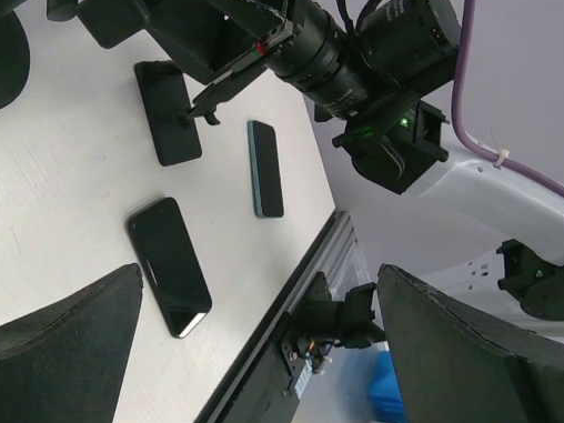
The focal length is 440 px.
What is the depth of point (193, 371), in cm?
49.4
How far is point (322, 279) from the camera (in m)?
0.787
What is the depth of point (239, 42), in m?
0.294
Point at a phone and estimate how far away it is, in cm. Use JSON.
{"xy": [158, 232], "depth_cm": 45.6}
